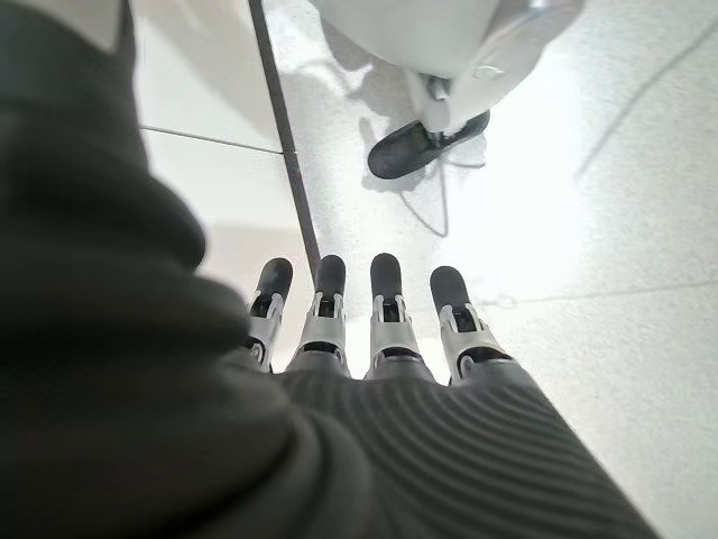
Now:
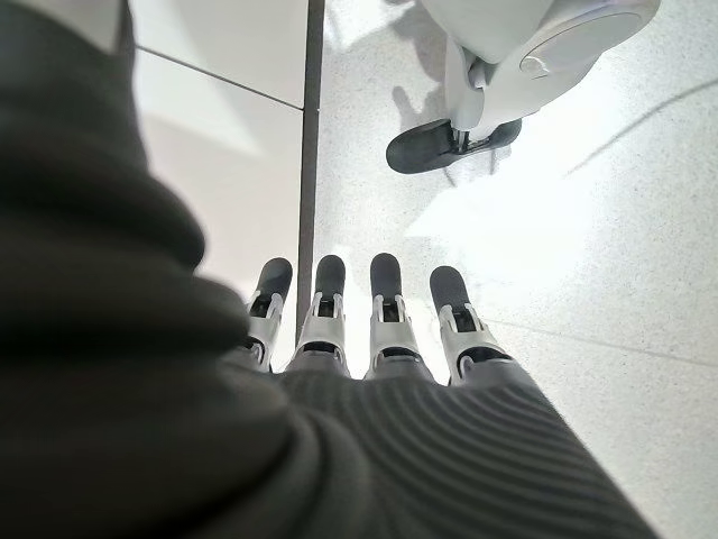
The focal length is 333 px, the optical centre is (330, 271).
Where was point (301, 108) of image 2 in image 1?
[280, 152]
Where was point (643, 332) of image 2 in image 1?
[676, 265]
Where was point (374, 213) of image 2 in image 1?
[373, 231]
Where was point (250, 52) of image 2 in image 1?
[224, 111]
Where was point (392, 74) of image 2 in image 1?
[354, 105]
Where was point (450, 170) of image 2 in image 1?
[433, 167]
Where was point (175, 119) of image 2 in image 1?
[171, 180]
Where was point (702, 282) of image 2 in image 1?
[712, 199]
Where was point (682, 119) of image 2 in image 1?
[633, 59]
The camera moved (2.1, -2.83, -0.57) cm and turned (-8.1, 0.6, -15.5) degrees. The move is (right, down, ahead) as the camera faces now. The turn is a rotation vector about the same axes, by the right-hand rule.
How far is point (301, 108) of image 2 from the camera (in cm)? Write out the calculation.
In image 1: (280, 152)
Lens distortion: small
With the camera's turn undone = (280, 152) rotated by (8.1, -0.6, 15.5) degrees = (316, 86)
Disparity in y = 86 - 108 = -22 px
Pixels from centre = 86 - 271 = -185 px
Depth = (focal length * move down - pixels from centre * move ahead) / disparity = (333 * (-2.83) - (-185) * (-0.57)) / (-22) = (-942.39 - 105.45) / (-22) = -1047.84 / (-22) = 47.6 cm
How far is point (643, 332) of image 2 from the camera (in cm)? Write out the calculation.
In image 1: (676, 265)
Lens distortion: small
With the camera's turn undone = (676, 265) rotated by (8.1, -0.6, 15.5) degrees = (662, 310)
Disparity in y = 310 - 332 = -22 px
Pixels from centre = 310 - 271 = 39 px
Depth = (focal length * move down - pixels from centre * move ahead) / disparity = (333 * (-2.83) - 39 * (-0.57)) / (-22) = (-942.39 - (-22.23)) / (-22) = -920.16 / (-22) = 41.8 cm
